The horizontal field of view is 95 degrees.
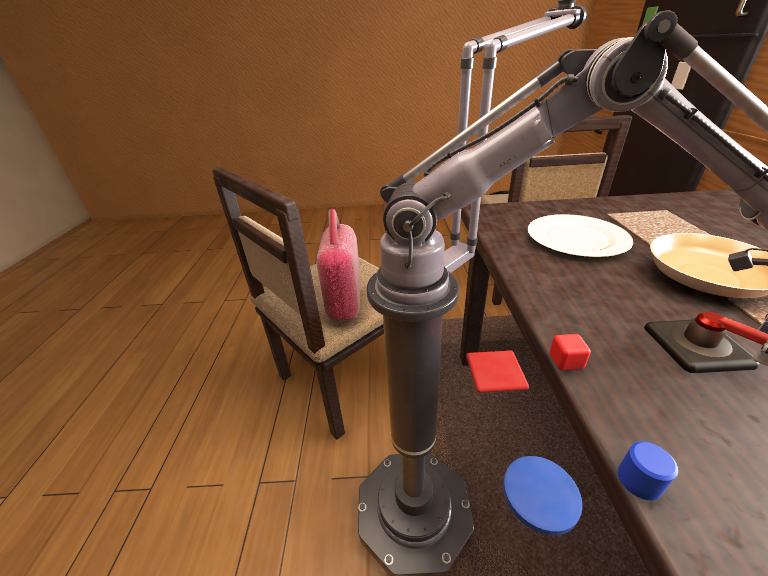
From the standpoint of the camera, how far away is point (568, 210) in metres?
1.23

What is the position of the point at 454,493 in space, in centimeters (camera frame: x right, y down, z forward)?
(23.1, 67.3, 115.8)

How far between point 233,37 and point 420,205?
9.877 feet

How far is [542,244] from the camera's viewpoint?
1.00 m

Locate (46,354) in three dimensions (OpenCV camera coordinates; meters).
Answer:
(-1.801, 0.355, 1.886)

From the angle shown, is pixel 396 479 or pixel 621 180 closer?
pixel 396 479

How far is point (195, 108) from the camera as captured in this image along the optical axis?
9.567ft

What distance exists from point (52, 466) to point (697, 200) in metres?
2.58

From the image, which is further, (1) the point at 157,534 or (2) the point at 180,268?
(2) the point at 180,268

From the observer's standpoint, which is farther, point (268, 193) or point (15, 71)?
point (15, 71)

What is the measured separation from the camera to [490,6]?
2.60m

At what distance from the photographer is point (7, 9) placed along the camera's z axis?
2526mm

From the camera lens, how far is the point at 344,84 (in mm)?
2852

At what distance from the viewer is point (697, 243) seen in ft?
3.01

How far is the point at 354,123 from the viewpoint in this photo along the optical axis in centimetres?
301.7

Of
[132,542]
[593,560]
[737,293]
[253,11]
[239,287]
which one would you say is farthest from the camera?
[253,11]

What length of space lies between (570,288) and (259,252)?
0.90 m

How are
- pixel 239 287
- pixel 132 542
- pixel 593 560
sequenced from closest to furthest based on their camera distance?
pixel 593 560
pixel 132 542
pixel 239 287

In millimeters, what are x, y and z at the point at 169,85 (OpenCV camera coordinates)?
(-1711, -1615, 2819)

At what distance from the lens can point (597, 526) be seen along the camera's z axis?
42.30 inches

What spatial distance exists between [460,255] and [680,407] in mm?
456

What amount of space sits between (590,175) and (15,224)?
4.05 m

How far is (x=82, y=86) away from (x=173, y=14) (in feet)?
3.20
